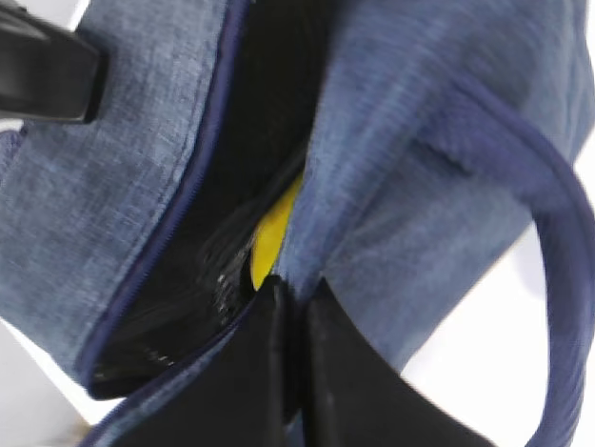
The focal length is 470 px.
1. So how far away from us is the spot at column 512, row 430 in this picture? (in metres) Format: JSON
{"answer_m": 0.266}
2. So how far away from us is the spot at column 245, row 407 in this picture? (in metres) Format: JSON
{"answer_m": 0.066}
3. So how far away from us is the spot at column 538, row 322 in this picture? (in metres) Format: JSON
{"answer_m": 0.270}
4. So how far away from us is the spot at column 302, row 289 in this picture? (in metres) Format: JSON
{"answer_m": 0.106}
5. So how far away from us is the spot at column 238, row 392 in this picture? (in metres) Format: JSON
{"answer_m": 0.071}
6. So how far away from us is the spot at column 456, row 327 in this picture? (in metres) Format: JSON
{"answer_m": 0.291}
